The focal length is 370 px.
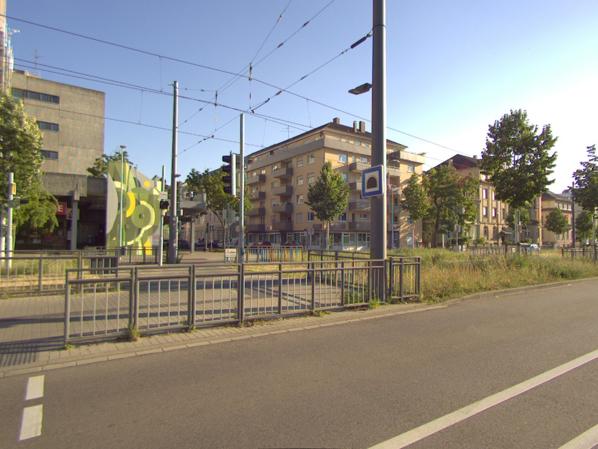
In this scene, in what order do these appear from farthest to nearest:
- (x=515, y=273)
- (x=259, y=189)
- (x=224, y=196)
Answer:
1. (x=259, y=189)
2. (x=224, y=196)
3. (x=515, y=273)

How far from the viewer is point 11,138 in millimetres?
14613

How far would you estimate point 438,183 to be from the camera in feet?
205

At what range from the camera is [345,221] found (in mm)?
53668

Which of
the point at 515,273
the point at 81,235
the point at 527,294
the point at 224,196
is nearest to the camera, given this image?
the point at 527,294

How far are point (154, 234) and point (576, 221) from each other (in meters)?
58.0

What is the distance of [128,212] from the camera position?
34436mm

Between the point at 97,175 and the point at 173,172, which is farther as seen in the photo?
the point at 97,175

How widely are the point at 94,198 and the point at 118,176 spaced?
697 centimetres

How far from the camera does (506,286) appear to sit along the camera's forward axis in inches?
395

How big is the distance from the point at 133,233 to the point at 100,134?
24345mm

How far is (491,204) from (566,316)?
7953 centimetres

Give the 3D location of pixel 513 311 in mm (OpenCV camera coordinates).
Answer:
(4239, 1648, 7216)

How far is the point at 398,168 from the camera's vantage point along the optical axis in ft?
192

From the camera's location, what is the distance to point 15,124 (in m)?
14.3

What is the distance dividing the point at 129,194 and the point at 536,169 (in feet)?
106

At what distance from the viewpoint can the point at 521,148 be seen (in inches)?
556

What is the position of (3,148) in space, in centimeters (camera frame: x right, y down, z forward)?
(-1149, -285, 1449)

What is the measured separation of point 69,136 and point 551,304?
56353mm

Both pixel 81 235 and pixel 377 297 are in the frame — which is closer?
pixel 377 297

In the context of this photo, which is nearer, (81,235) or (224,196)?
(224,196)

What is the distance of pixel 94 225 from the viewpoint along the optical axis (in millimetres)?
47555

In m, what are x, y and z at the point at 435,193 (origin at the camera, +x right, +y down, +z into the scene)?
(22.09, -4.83, 59.37)
